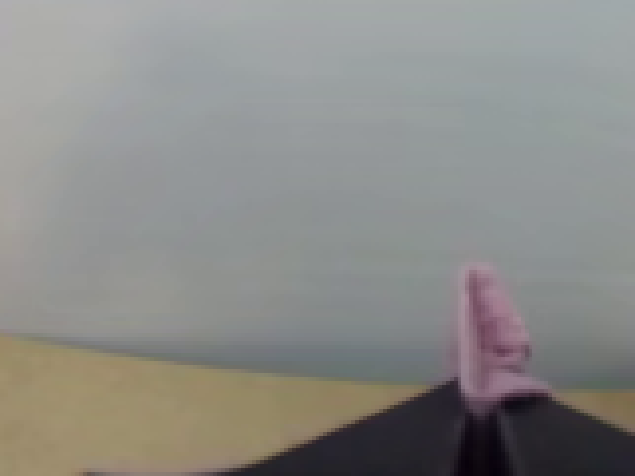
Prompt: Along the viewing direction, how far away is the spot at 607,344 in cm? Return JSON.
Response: {"answer_cm": 51.0}

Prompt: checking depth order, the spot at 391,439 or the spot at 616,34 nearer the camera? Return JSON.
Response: {"answer": "spot at 391,439"}

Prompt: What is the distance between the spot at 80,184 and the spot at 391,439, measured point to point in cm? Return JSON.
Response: {"answer_cm": 41.4}

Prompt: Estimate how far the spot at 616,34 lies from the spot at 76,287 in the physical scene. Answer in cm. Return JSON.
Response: {"answer_cm": 45.4}

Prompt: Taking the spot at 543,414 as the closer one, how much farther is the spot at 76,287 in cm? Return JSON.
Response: {"answer_cm": 41.2}

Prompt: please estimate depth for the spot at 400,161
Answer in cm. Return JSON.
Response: {"answer_cm": 41.5}

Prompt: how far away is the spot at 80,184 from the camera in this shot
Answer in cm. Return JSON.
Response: {"answer_cm": 43.2}

